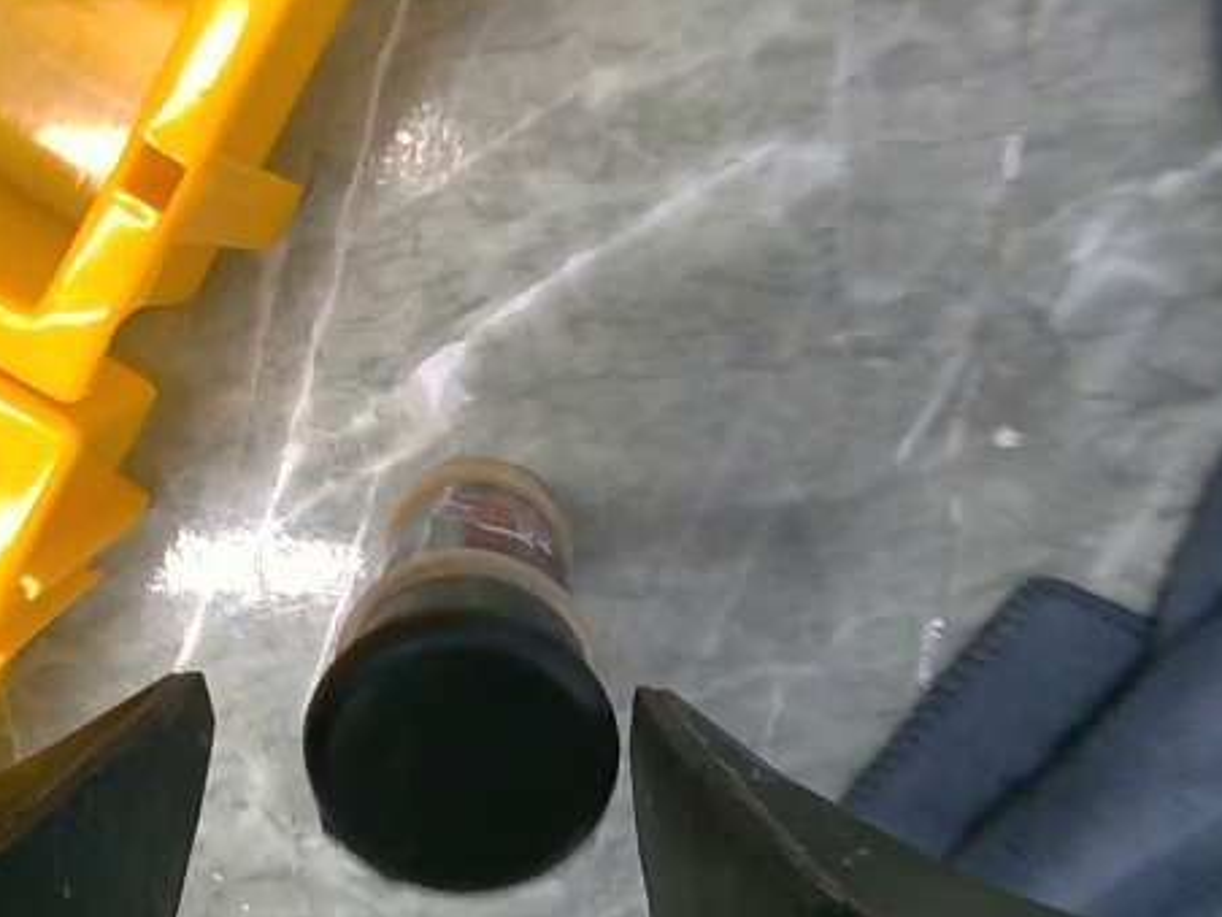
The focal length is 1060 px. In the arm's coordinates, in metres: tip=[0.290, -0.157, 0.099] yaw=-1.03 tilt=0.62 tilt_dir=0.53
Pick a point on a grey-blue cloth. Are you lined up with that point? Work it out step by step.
Grey-blue cloth: pixel (1117, 764)
Spot straight below the gripper: (419, 706)
Offset right in the image ≈ 0.145 m
Offset up in the image ≈ -0.039 m
Image right, in the arm's axes = (cos(yaw), sin(yaw)) = (cos(-1.03), sin(-1.03)) = (0.515, -0.857)
Image up, in the arm's axes = (-sin(yaw), cos(yaw)) = (0.857, 0.515)
Move = offset right × image right + offset up × image up = 0.145 × (0.515, -0.857) + (-0.039) × (0.857, 0.515) = (0.041, -0.144) m
Goal = tip + move = (0.290, -0.157) + (0.041, -0.144) = (0.331, -0.301) m
Length of the move = √(0.041² + (-0.144)²) = 0.150 m
Lined up (within 0.02 m)? 0.150 ≥ 0.02, so no
